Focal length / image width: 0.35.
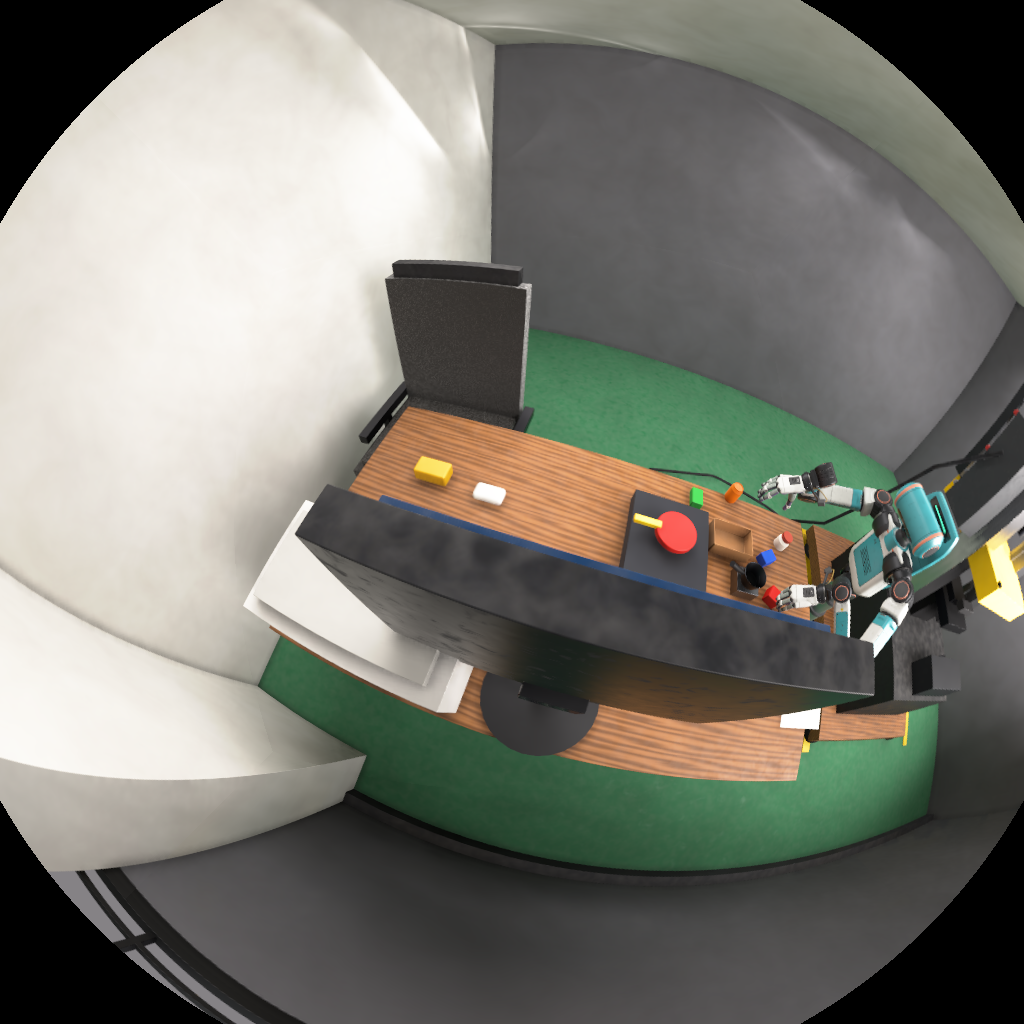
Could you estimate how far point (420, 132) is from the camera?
115.2cm

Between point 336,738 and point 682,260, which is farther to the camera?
point 682,260

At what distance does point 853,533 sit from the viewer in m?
2.139

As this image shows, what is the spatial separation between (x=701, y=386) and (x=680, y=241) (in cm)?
143.3

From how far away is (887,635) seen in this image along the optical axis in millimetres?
637

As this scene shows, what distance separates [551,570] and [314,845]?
4.306ft

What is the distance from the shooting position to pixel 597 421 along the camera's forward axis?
2.618 metres

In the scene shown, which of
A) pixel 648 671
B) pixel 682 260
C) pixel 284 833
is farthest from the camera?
pixel 682 260

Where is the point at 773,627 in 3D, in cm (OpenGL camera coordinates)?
(26.7, -11.8, -27.9)

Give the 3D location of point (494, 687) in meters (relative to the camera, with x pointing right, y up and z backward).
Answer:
(-0.049, -0.488, -0.903)

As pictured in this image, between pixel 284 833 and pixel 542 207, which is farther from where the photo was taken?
pixel 542 207

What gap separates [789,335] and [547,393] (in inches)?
97.41

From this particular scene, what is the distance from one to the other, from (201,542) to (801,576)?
2451 millimetres

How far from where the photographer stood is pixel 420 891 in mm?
645

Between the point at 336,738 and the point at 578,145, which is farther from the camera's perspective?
the point at 578,145

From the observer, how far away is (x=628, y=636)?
0.280 metres

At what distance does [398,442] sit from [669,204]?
2846 mm

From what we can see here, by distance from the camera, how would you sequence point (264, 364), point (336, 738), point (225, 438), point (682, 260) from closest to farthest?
point (225, 438) → point (264, 364) → point (336, 738) → point (682, 260)

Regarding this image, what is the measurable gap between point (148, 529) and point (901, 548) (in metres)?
2.625

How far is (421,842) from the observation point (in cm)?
104.1

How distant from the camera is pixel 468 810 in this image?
1244 millimetres

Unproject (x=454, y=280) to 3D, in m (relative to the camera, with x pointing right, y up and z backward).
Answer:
(-0.236, 0.949, -1.225)

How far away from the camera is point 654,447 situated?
249.9cm
